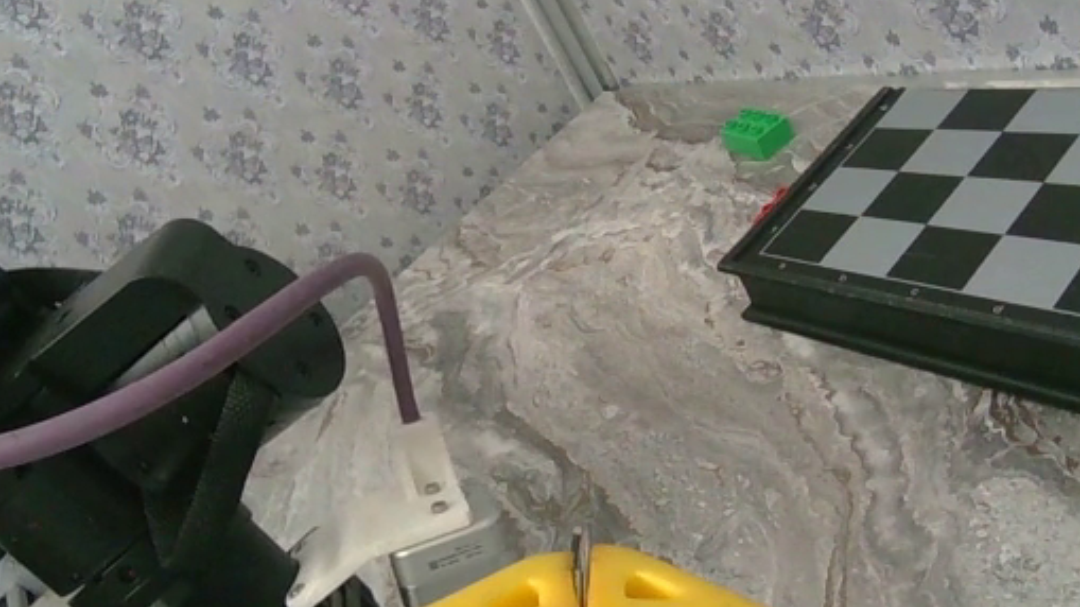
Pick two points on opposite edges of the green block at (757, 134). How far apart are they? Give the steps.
Actual size: about 5.4 cm
Edges: (722, 127), (791, 141)
Apparent size = sqrt((791 - 722)^2 + (141 - 127)^2) = 70 px
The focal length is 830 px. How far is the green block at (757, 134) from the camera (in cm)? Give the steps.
Distance = focal length * actual size / apparent size = 830 * 5.4 / 70 = 64.0 cm
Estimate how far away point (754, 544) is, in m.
0.371
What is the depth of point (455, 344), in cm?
63.6
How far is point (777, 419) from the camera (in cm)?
42.1
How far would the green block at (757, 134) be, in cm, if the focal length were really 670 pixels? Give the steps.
Distance = focal length * actual size / apparent size = 670 * 5.4 / 70 = 51.7 cm
